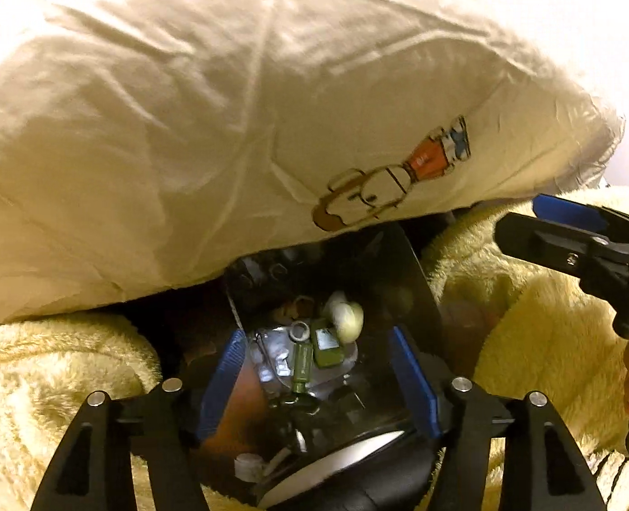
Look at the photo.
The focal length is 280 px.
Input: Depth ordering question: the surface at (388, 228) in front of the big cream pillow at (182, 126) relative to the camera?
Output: No.
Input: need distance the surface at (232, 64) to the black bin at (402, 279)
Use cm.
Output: 27.1
